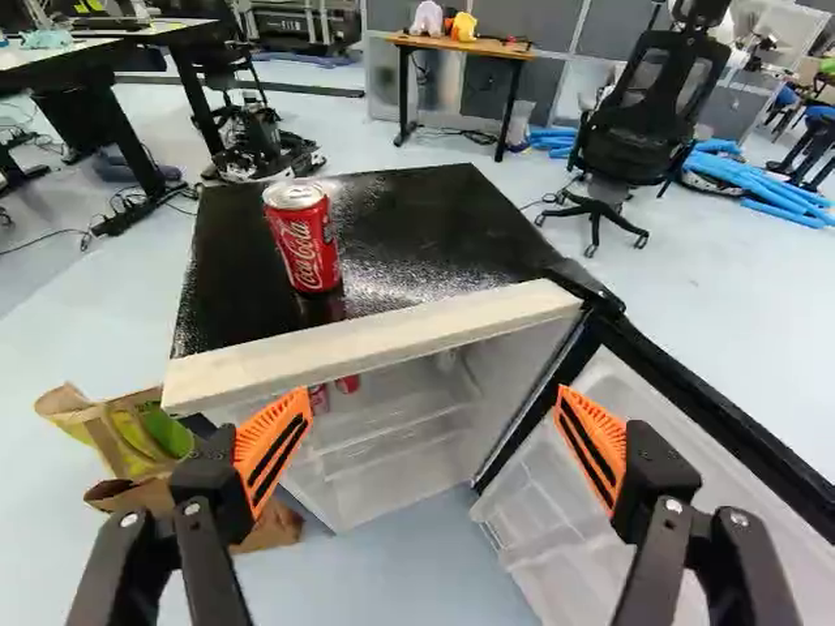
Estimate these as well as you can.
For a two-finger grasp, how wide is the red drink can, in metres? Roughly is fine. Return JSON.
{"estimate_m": 0.06}
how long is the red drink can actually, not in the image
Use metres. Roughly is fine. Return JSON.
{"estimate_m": 0.11}
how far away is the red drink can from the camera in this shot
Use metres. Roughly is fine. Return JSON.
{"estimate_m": 0.30}
